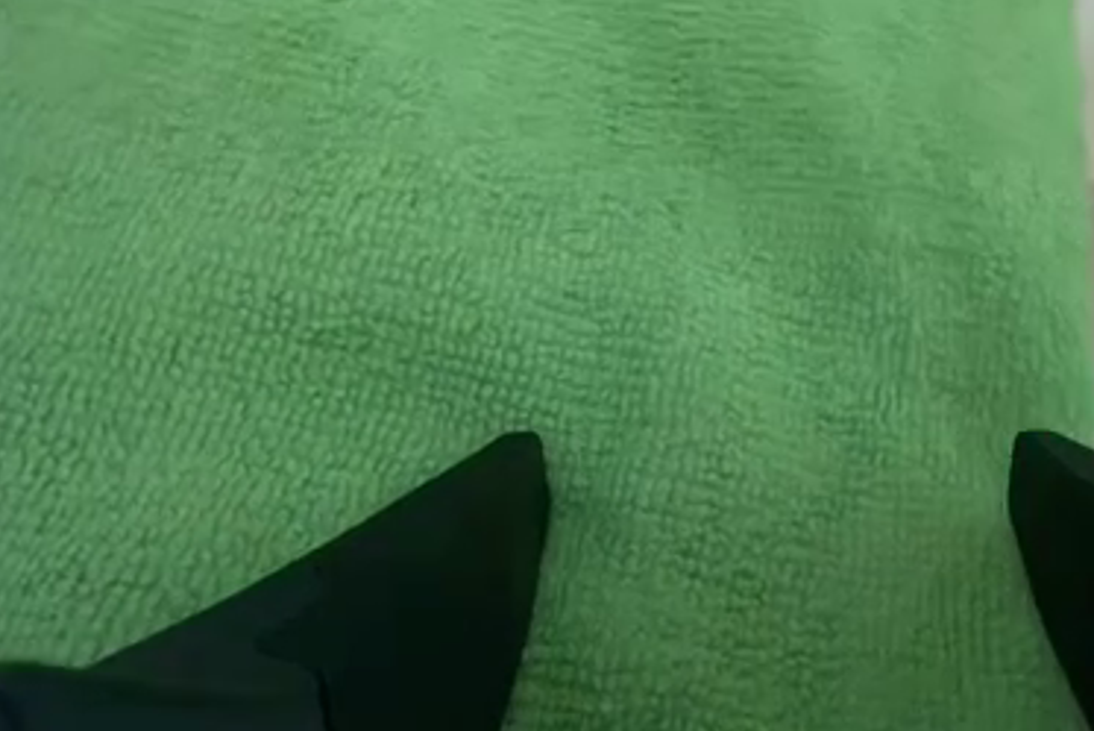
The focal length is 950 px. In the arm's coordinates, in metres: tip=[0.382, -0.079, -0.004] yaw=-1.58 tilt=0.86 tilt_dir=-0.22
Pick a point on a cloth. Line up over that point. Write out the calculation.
Cloth: at (778, 482)
Spot straight below the gripper: (771, 478)
Offset right in the picture ≈ 0.000 m
Offset up in the picture ≈ -0.001 m
Picture right, in the arm's axes = (cos(yaw), sin(yaw)) = (cos(-1.58), sin(-1.58)) = (-0.009, -1.000)
Picture up, in the arm's axes = (-sin(yaw), cos(yaw)) = (1.000, -0.009)
Move = offset right · picture right + offset up · picture up = 0.000 · (-0.009, -1.000) + (-0.001) · (1.000, -0.009) = (-0.001, 0.000) m
Target = tip + move = (0.382, -0.079) + (-0.001, 0.000) = (0.381, -0.079) m
Length of the move = √((-0.001)² + 0.000²) = 0.001 m
Lined up before moving (within 0.02 m)? 0.001 < 0.02, so yes
